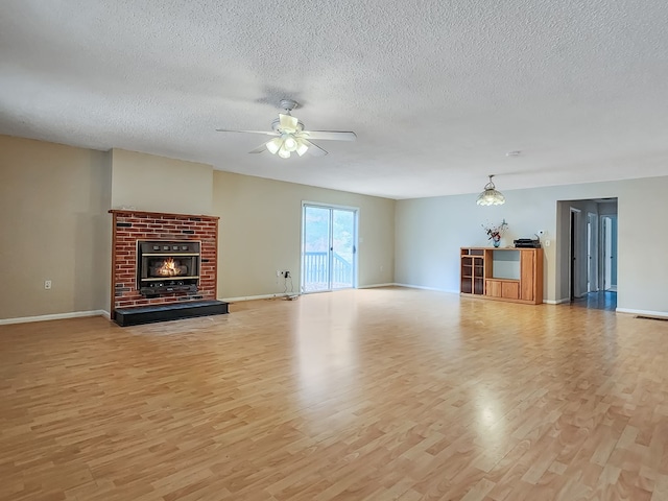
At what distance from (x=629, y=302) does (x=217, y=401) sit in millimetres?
7376

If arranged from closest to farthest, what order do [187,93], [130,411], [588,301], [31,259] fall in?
[130,411]
[187,93]
[31,259]
[588,301]

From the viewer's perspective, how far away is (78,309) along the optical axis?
18.2 ft

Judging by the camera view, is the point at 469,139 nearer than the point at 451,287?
Yes

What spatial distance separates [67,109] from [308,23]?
3007 millimetres

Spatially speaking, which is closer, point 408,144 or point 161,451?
point 161,451

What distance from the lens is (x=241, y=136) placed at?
4602 millimetres

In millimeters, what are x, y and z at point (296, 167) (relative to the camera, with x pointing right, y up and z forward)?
(-633, 1417, 6473)

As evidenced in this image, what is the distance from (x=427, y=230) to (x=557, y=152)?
16.0 ft

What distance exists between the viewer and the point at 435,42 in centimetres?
243

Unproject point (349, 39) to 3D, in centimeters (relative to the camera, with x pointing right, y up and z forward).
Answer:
(10, 135, 243)

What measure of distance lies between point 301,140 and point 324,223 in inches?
214

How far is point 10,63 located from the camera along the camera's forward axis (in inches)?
112

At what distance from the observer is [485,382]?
3129 millimetres

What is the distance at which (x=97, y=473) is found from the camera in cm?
185

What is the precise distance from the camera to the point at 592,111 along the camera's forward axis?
354cm

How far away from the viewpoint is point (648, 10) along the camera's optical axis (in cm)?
204

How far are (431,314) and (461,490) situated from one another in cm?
459

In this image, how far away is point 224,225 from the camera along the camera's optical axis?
7035 mm

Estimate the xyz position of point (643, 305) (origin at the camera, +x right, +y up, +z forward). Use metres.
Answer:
(5.45, -0.96, 6.67)

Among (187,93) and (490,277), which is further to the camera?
(490,277)

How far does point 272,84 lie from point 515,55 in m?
1.82

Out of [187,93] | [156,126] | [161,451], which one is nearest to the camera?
[161,451]
